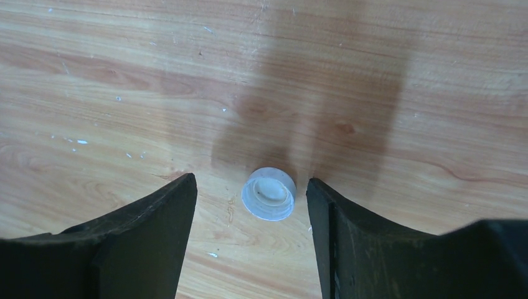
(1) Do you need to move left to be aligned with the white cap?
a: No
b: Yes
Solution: a
